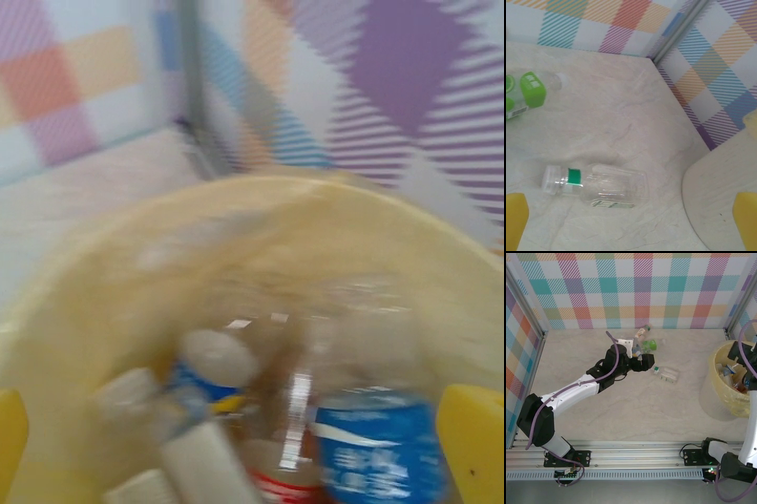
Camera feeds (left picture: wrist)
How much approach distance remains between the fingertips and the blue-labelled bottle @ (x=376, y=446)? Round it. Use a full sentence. In the pointing direction, the distance still to close between the jaws and the blue-labelled bottle @ (x=376, y=446) is 0.07 metres.
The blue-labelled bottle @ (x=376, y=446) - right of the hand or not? Yes.
